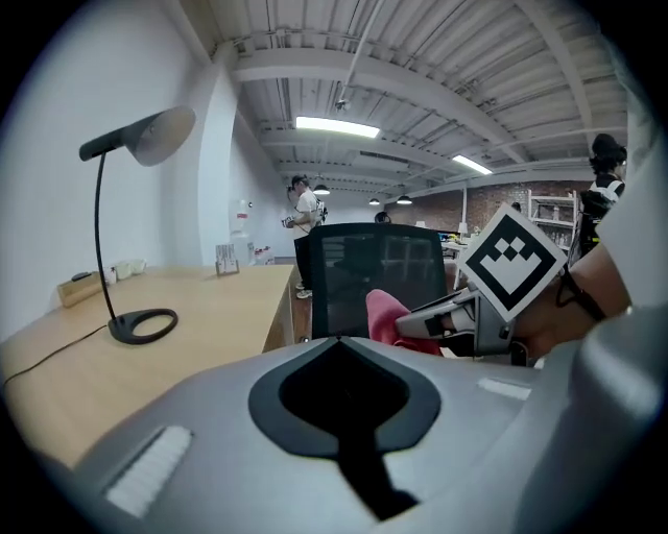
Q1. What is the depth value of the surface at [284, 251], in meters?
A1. Its depth is about 4.952 m.

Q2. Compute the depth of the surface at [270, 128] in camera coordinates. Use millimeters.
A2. It's 2451 mm away.

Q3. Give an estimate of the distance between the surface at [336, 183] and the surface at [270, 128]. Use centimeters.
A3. It's about 267.0 cm.

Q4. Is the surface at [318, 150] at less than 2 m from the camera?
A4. No

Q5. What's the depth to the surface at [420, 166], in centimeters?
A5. Roughly 368.7 cm.

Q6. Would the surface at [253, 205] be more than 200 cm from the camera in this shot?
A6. Yes

